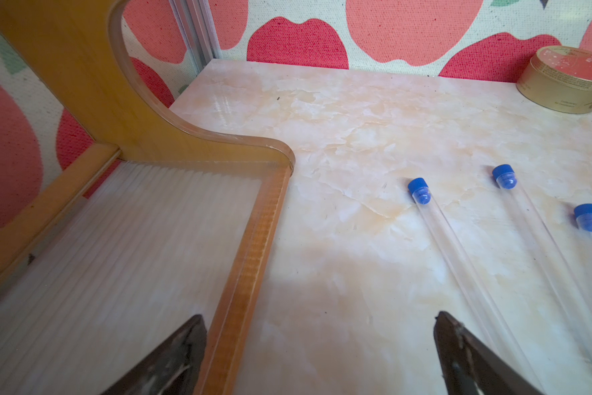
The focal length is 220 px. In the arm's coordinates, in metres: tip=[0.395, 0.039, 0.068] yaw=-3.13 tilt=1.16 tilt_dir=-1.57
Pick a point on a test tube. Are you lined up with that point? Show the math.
Test tube: pixel (497, 336)
Where the gripper would land if lowered straight down: (314, 345)
Offset right in the image ≈ 0.117 m
Offset up in the image ≈ 0.004 m
Image right, in the arm's axes = (cos(yaw), sin(yaw)) = (cos(-3.13), sin(-3.13)) = (-1.000, -0.012)
Image up, in the arm's axes = (-sin(yaw), cos(yaw)) = (0.012, -1.000)
Move = offset right × image right + offset up × image up = 0.117 × (-1.000, -0.012) + 0.004 × (0.012, -1.000) = (-0.117, -0.005) m
Goal = tip + move = (0.395, 0.039) + (-0.117, -0.005) = (0.278, 0.034) m
Length of the move = √((-0.117)² + (-0.005)²) = 0.117 m
Lined up (within 0.02 m)? 0.117 ≥ 0.02, so no
